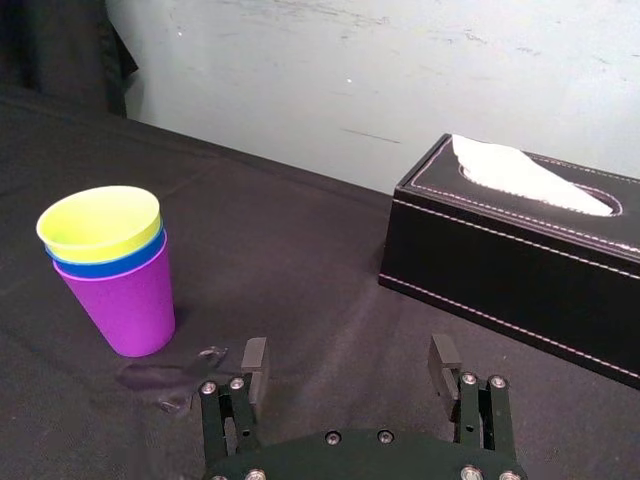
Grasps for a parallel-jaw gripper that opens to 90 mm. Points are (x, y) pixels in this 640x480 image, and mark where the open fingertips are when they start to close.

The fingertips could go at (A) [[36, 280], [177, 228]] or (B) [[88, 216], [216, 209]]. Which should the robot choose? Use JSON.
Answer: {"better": "A", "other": "slips"}

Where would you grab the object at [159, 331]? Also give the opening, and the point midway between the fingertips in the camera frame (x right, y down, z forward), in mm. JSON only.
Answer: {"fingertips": [[34, 277], [183, 233]], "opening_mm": 85, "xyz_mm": [-129, 5, 240]}

